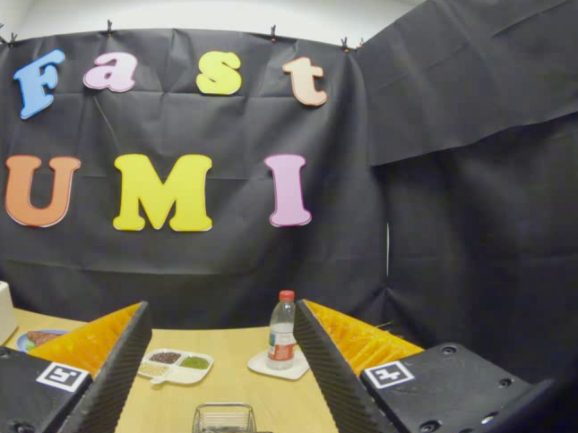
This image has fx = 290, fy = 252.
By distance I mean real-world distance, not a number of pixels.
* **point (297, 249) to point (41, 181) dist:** 40.5 in
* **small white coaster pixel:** (261, 367)
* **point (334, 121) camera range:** 47.3 in
